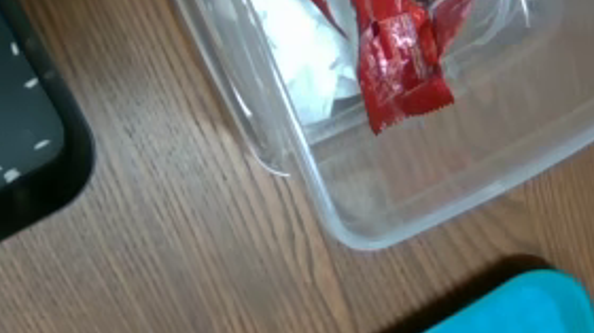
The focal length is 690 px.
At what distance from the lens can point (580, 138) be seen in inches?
10.85

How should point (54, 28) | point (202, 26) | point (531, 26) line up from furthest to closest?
point (531, 26) > point (202, 26) > point (54, 28)

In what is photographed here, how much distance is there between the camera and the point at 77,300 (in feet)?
1.06

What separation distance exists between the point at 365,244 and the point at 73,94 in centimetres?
14.6

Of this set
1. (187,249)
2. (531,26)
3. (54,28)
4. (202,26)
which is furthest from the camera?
(531,26)

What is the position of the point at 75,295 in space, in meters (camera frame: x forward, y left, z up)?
(0.324, 0.104, -0.060)

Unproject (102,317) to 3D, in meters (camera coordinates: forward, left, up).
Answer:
(0.330, 0.093, -0.072)

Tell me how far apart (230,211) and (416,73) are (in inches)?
4.44

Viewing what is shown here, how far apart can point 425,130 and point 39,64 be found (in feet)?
0.58

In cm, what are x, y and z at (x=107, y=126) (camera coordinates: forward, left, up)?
(31.0, 8.5, 1.8)

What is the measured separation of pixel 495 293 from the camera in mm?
400

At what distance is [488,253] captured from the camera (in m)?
0.40

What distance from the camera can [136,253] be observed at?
1.079 feet

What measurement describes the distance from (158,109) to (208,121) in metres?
0.03

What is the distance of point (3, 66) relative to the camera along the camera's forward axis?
11.30 inches

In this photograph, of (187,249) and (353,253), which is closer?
(187,249)

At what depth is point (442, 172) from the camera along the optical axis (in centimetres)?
28.5

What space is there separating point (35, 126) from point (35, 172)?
2.1cm

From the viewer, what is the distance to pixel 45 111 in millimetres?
298

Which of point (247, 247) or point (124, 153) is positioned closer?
point (124, 153)

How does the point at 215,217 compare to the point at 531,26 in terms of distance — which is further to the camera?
the point at 531,26

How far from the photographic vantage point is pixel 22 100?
293 millimetres

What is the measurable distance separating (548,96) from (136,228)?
7.98 inches
